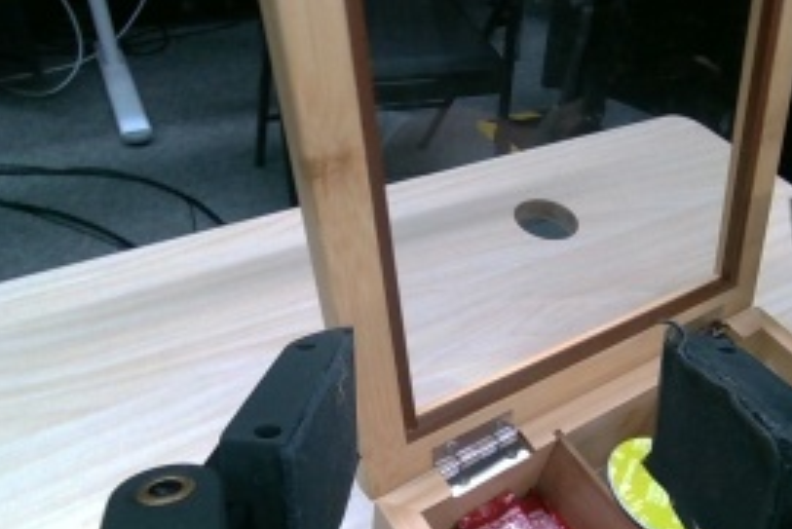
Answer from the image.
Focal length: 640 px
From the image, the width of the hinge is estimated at 1.8 cm.
